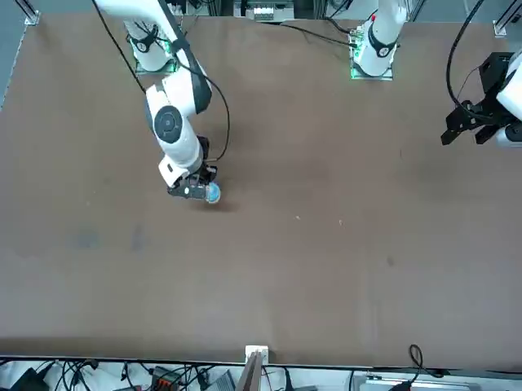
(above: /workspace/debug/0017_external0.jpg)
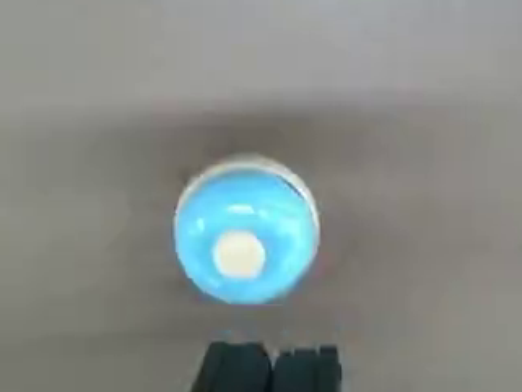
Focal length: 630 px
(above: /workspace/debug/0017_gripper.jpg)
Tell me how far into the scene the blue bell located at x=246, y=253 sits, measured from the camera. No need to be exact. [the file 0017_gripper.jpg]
I'd say 25 cm.
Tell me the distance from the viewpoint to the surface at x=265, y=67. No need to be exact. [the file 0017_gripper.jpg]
27 cm from the camera.
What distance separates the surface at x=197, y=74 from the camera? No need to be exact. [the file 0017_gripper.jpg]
About 27 cm.
